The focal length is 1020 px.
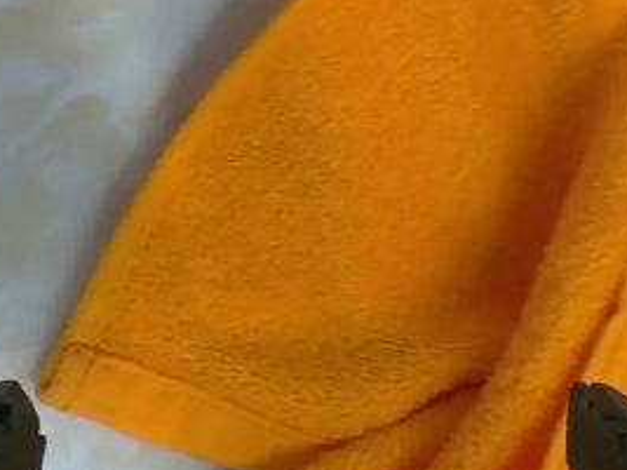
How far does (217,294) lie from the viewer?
0.21m

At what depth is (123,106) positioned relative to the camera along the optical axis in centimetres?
20.3

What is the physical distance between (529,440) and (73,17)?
12.6 cm

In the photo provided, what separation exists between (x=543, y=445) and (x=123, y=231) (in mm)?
98

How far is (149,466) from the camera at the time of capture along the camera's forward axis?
222 mm

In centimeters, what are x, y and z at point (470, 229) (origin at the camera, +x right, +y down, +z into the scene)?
(3.6, -0.1, 23.1)

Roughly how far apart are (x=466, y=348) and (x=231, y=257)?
0.06 meters

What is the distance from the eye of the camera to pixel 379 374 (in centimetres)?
22.3

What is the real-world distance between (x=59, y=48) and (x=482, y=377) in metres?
0.12

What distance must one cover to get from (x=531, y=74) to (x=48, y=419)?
0.13 meters

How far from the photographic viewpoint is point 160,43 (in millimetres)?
203

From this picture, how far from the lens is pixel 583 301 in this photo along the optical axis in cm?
21.4

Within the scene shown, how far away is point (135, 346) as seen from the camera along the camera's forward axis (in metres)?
0.21

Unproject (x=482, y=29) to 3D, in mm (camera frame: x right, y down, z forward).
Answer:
(36, -44, 221)

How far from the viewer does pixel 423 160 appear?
22.4 centimetres

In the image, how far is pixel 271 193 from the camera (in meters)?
0.21

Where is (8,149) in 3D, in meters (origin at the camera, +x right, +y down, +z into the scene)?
(-0.059, -0.016, 0.197)

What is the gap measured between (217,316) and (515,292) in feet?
0.23
